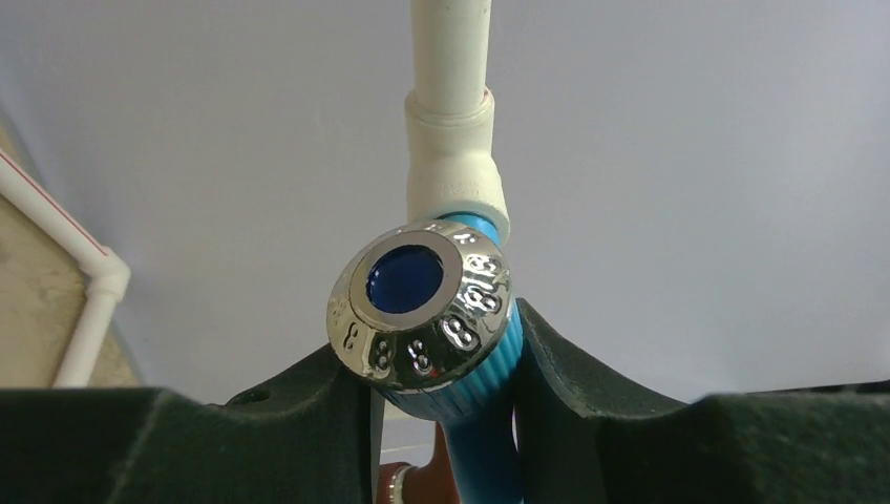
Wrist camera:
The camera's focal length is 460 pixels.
> Distance, please: fingertips to the white tee at column 453, row 168.
[A] 21.8 cm [B] 10.4 cm [C] 5.0 cm [D] 2.4 cm
[C] 5.0 cm
> Which way, and how far, should the hand shift sideways to be centered on the blue faucet at column 419, row 315?
0.5 cm left
> Can you tell how far the blue faucet at column 419, row 315 is from the camera?
[A] 8.5 cm [B] 3.9 cm
[A] 8.5 cm
